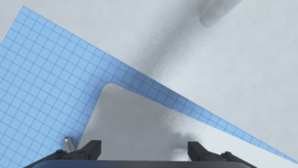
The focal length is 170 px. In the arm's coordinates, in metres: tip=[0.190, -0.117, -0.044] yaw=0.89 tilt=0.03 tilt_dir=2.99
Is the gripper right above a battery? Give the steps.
Battery: pixel (68, 145)
Where the gripper would land: (145, 133)
Gap right in the picture ≈ -0.084 m
Gap up in the picture ≈ -0.010 m
Picture right, in the arm's axes = (cos(yaw), sin(yaw)) = (cos(0.89), sin(0.89)) = (0.629, 0.777)
Picture up, in the arm's axes = (-sin(yaw), cos(yaw)) = (-0.777, 0.629)
Move = gap right × picture right + gap up × picture up = -0.084 × (0.629, 0.777) + (-0.010) × (-0.777, 0.629) = (-0.045, -0.072) m
Goal = tip + move = (0.190, -0.117) + (-0.045, -0.072) = (0.145, -0.189) m
Length of the move = √((-0.045)² + (-0.072)²) = 0.085 m
Lined up (within 0.02 m)? 0.085 ≥ 0.02, so no
